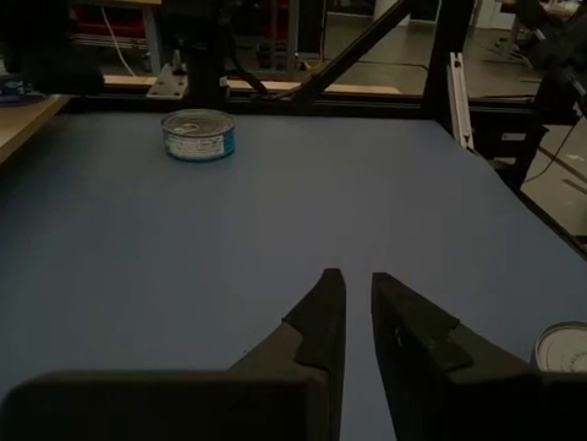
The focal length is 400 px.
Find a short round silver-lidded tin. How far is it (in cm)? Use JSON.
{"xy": [197, 128], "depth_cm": 45.3}
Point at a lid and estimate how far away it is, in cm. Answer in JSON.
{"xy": [581, 347], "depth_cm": 23.9}
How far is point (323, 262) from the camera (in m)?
0.328
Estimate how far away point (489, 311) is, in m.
0.299
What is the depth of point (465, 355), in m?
0.063
